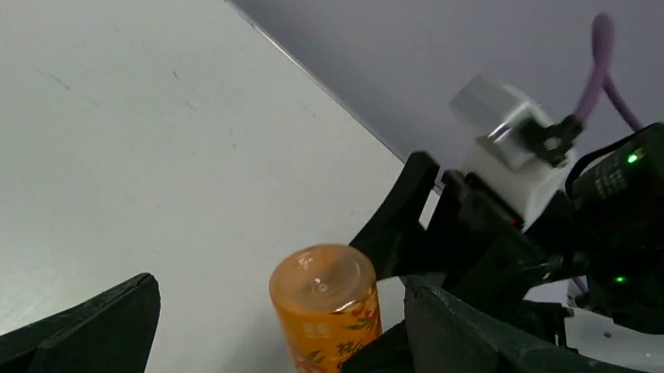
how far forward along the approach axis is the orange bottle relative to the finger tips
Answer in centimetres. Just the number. 3.6
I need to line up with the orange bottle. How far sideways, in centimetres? right 2.2
